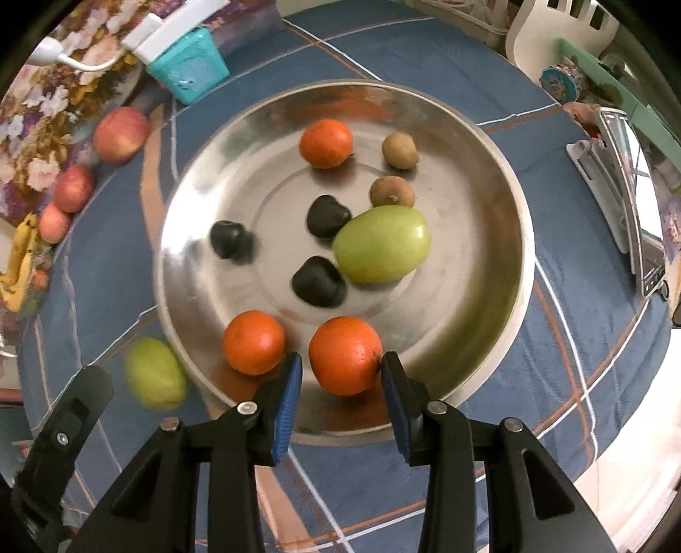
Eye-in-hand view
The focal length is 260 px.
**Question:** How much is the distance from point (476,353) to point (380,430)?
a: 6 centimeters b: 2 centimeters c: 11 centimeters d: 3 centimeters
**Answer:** a

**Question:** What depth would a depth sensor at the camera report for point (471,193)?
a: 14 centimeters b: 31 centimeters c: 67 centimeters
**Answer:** a

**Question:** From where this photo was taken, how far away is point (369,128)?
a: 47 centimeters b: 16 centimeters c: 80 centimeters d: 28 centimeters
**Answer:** b

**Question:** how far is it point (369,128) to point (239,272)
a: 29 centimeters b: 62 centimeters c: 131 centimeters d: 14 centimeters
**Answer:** d

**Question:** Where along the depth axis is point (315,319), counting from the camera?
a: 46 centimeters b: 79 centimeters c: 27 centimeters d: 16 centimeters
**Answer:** d

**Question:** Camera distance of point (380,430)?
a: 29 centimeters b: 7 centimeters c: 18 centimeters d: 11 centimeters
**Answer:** d

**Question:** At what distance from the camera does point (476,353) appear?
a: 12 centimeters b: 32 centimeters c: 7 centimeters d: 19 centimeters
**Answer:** a

